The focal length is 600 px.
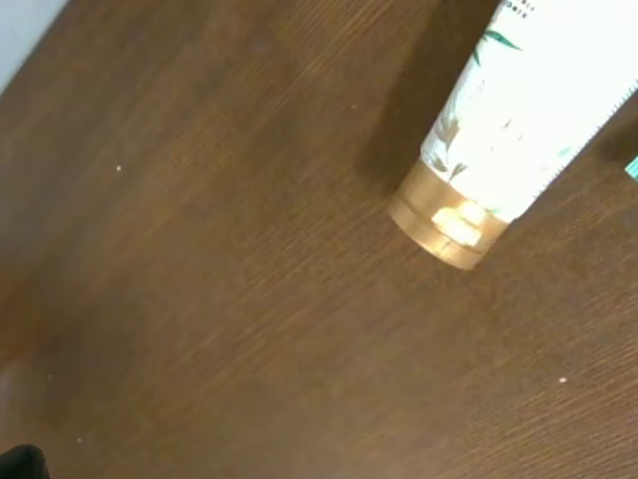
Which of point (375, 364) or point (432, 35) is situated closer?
point (432, 35)

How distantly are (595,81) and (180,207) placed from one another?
0.23m

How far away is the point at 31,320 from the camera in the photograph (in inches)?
16.52

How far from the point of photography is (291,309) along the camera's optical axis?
1.073 ft

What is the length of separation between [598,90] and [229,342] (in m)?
0.23

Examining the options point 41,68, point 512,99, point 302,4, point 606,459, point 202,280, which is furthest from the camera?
point 41,68

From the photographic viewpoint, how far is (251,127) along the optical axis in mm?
328

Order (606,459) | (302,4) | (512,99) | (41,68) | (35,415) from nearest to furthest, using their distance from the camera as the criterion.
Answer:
(512,99) → (606,459) → (302,4) → (41,68) → (35,415)

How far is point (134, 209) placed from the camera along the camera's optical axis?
0.37 m

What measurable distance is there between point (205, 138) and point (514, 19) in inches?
7.21

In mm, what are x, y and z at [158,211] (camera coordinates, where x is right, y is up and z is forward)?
(-96, 17, 361)

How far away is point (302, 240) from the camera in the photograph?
0.32m

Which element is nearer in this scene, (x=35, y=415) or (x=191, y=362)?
(x=191, y=362)

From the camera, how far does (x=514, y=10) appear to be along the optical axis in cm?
22.4

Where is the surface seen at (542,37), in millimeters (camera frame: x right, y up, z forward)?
(83, 75, 218)

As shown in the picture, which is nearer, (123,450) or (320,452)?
(320,452)

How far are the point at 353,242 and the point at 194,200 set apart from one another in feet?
0.34

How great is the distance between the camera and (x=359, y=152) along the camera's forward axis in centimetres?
30.1

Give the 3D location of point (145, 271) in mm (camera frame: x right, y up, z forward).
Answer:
(-107, -20, 370)

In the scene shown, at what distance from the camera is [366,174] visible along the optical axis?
0.987 ft

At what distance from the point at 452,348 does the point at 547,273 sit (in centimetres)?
5.9

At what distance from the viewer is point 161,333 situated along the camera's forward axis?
0.37 meters

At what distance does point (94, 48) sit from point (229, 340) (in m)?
0.20
